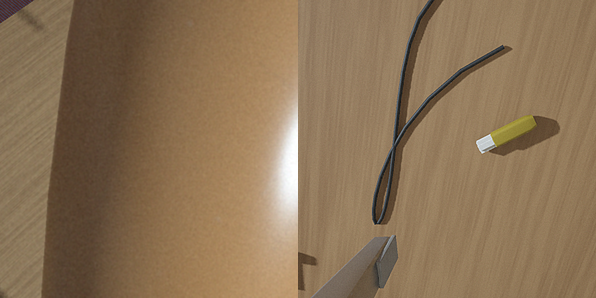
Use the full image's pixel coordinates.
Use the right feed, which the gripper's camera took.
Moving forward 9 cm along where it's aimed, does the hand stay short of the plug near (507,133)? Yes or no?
yes
